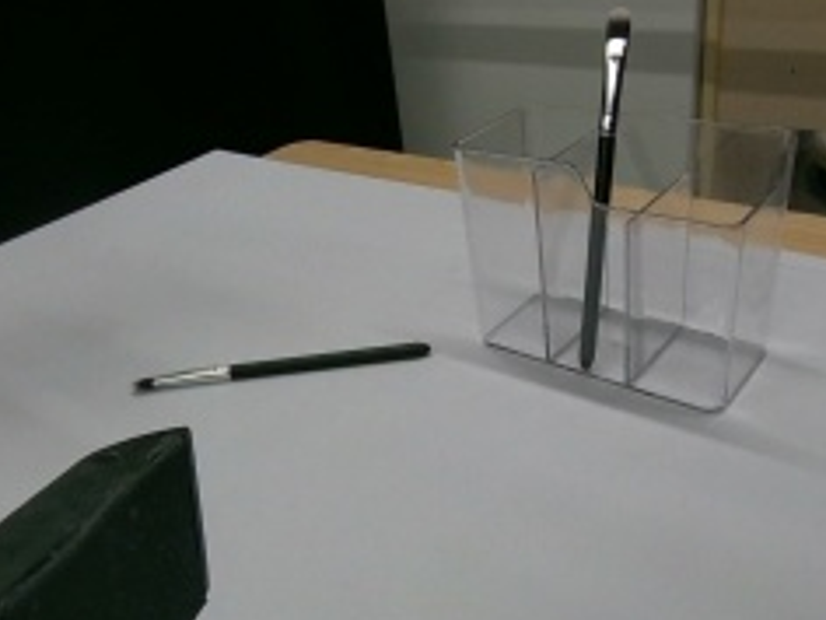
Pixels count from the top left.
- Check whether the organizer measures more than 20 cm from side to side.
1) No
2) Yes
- 1)
